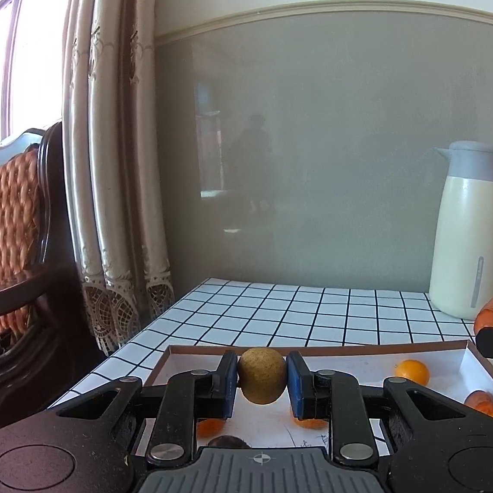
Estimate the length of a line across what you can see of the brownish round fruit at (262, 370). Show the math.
Actual size: about 2.5 cm
Edge pixels: (262, 348), (262, 404)
Size in the image = 404 - 348 = 56 px
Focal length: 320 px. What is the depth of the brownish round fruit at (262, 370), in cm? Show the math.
Distance = focal length * actual size / size in the image = 320 * 2.5 / 56 = 14.3 cm
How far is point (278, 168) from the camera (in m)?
0.576
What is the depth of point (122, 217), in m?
0.574
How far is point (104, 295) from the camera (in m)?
0.601
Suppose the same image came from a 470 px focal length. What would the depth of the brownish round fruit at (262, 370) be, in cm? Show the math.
Distance = focal length * actual size / size in the image = 470 * 2.5 / 56 = 21.0 cm
